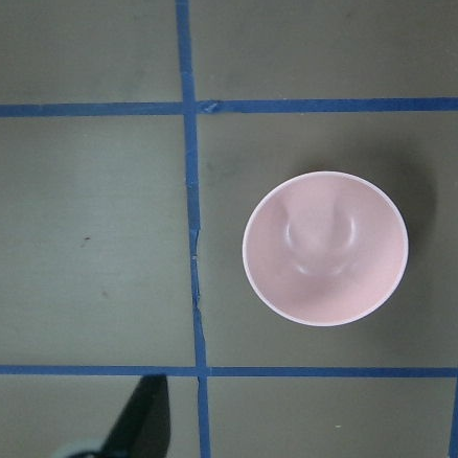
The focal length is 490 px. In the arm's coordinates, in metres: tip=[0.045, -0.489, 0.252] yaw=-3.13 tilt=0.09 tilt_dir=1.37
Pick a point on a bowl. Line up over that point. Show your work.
Bowl: pixel (324, 241)
Spot straight below the gripper: (299, 222)
Error right in the image ≈ 0.020 m
Error up in the image ≈ -0.016 m
Image right, in the arm's axes = (cos(yaw), sin(yaw)) = (cos(-3.13), sin(-3.13)) = (-1.000, -0.012)
Image up, in the arm's axes = (-sin(yaw), cos(yaw)) = (0.012, -1.000)
Move = error right × image right + error up × image up = 0.020 × (-1.000, -0.012) + (-0.016) × (0.012, -1.000) = (-0.020, 0.016) m
Target = tip + move = (0.045, -0.489) + (-0.020, 0.016) = (0.025, -0.473) m
Length of the move = √((-0.020)² + 0.016²) = 0.026 m
Lined up already (within 0.02 m)? 0.026 ≥ 0.02, so no
